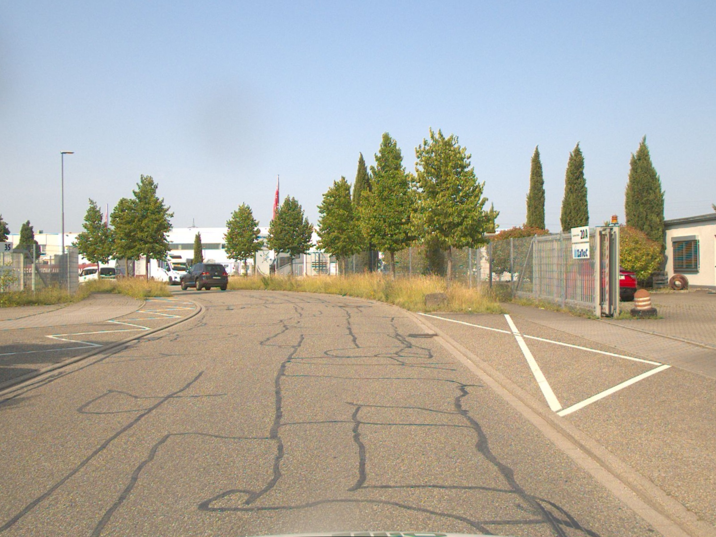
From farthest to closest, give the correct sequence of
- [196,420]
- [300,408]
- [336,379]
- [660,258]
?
[660,258], [336,379], [300,408], [196,420]

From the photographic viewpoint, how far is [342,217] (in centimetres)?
3782

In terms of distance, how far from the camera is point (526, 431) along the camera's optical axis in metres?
6.76

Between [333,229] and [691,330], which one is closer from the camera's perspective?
[691,330]

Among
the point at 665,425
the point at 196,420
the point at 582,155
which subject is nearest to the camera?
the point at 665,425

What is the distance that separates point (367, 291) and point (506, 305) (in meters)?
9.40

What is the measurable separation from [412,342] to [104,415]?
24.4 feet

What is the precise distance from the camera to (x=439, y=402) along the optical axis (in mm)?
8064

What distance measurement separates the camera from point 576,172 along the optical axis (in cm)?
4139

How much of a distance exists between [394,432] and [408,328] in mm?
10438

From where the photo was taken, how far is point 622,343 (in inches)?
496

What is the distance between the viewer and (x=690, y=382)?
8582mm

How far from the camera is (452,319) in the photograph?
18.8 metres

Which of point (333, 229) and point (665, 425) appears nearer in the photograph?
point (665, 425)

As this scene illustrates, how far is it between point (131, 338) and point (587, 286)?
1124 centimetres

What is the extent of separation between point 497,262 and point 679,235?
10815mm

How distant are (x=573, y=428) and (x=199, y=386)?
464 cm

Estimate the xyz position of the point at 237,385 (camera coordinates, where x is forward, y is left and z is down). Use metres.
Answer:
(9.08, 1.52, 1.40)

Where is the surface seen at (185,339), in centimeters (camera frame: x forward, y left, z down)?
(1487, 356, 140)

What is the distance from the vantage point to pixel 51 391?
29.8 ft

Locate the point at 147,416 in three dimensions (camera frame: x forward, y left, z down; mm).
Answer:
(7343, 2147, 1433)

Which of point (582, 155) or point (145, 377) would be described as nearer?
point (145, 377)

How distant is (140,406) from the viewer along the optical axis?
7.93 m
